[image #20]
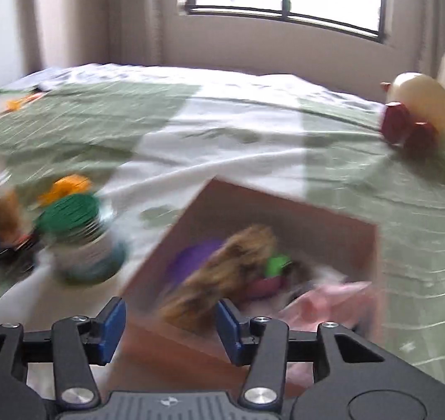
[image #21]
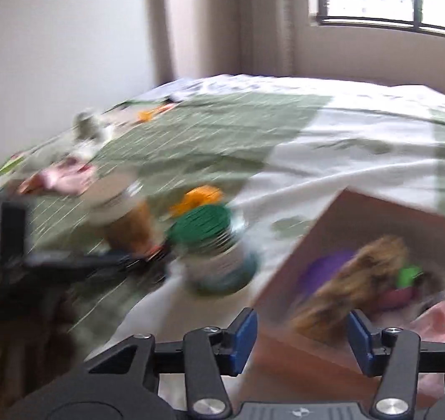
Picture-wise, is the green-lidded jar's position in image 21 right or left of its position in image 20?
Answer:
right
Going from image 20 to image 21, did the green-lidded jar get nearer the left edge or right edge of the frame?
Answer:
right edge
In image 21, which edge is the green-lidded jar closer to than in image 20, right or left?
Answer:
right
